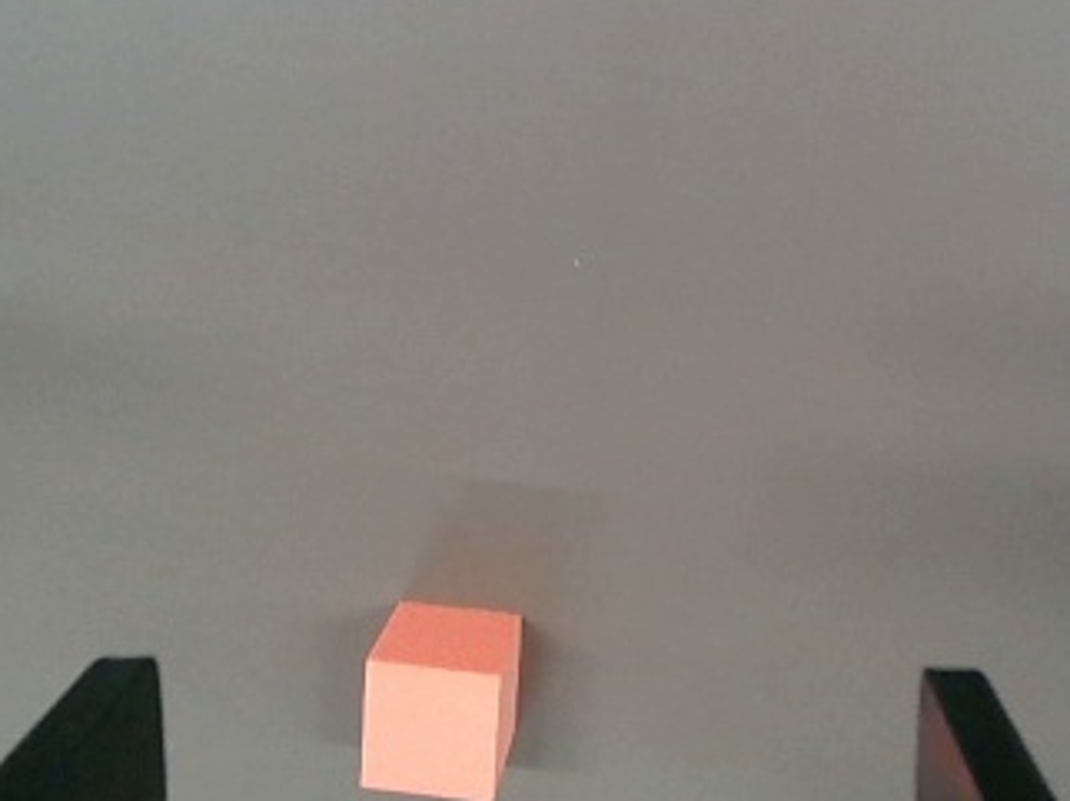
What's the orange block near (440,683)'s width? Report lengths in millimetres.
Best guess: 65 mm.

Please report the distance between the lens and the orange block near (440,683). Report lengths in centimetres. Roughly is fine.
Maybe 57 cm.

